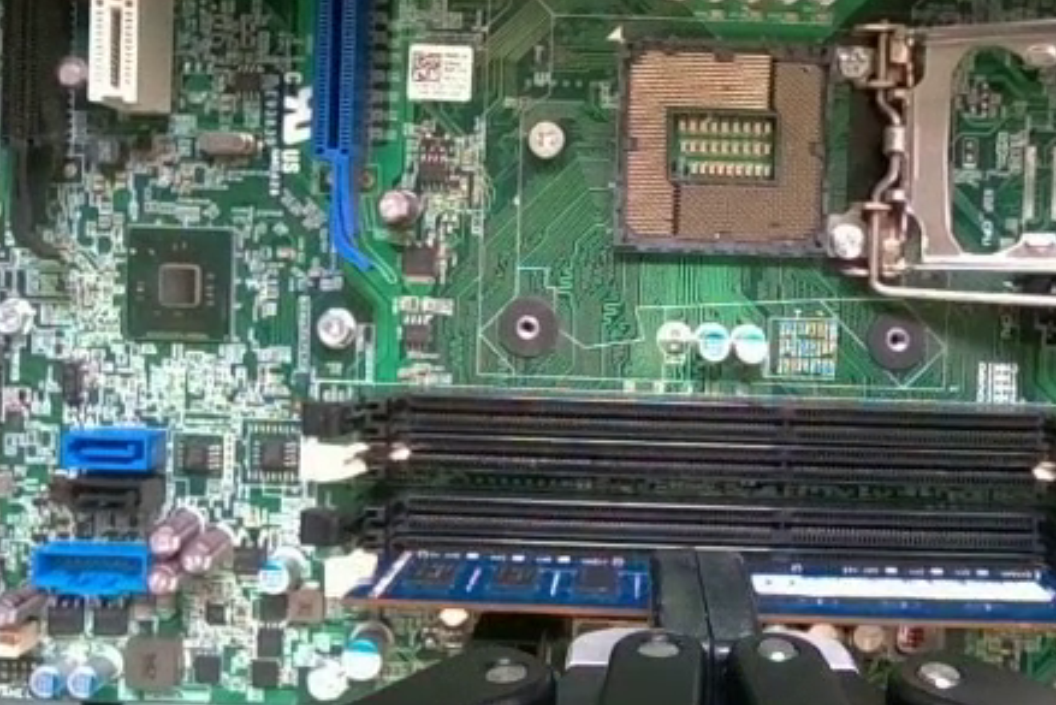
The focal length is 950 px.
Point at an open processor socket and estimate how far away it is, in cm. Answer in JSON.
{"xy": [727, 155], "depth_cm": 19.2}
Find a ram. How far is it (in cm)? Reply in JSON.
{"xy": [508, 581], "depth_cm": 17.7}
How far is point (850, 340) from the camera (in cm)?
19.4
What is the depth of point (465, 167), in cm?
19.4
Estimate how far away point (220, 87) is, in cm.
19.4
